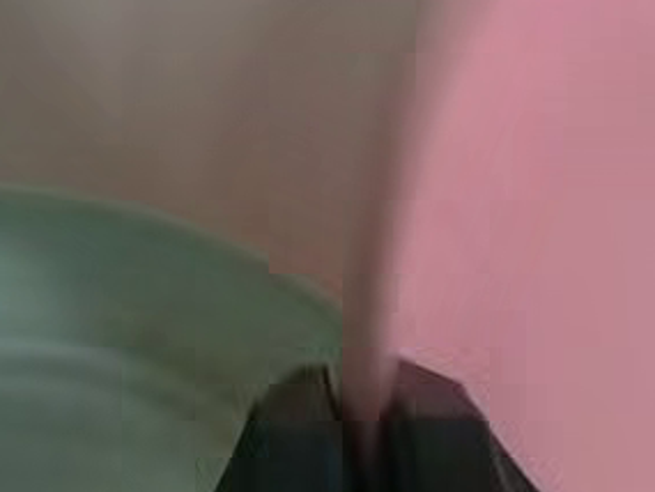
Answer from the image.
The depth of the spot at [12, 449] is 123 millimeters.
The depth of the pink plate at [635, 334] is 132 millimeters.
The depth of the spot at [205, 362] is 144 millimeters.
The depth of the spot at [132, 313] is 137 millimeters.
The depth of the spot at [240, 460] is 74 millimeters.
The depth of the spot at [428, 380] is 86 millimeters.
